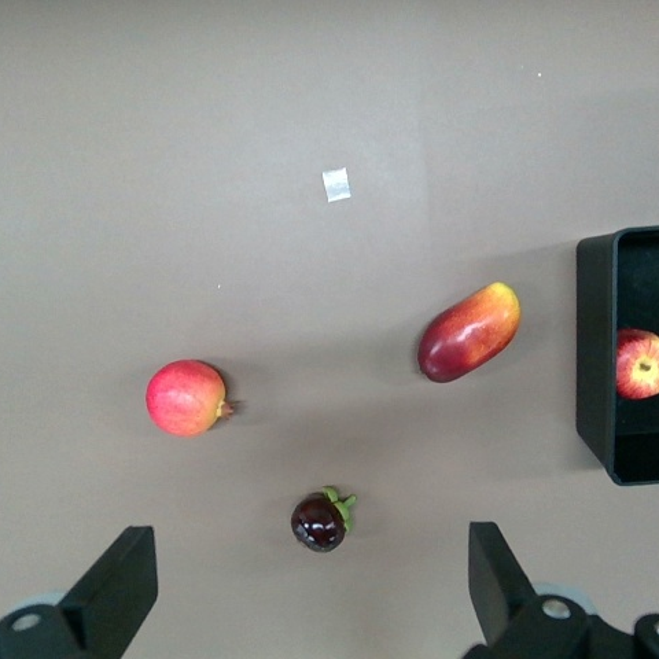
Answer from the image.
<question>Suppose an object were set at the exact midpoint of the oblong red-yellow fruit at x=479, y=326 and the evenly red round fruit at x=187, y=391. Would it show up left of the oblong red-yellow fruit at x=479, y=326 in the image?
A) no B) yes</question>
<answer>B)</answer>
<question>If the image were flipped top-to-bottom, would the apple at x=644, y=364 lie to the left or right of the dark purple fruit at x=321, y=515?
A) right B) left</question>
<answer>A)</answer>
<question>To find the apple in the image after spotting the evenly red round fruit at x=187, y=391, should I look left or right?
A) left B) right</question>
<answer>B)</answer>
